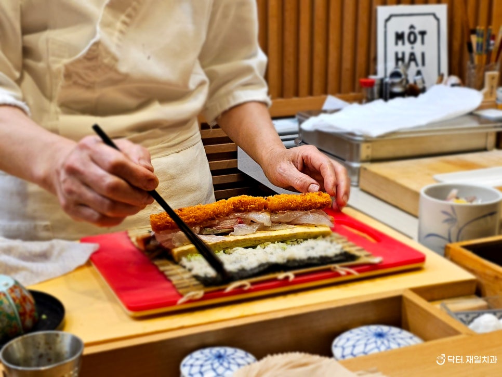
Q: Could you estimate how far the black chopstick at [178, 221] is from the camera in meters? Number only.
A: 1.12
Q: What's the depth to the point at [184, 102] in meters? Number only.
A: 1.23
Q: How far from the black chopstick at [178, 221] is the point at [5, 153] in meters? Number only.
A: 0.24
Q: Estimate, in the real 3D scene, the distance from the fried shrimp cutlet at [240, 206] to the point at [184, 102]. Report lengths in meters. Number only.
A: 0.16
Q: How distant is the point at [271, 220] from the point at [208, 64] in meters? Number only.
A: 0.26
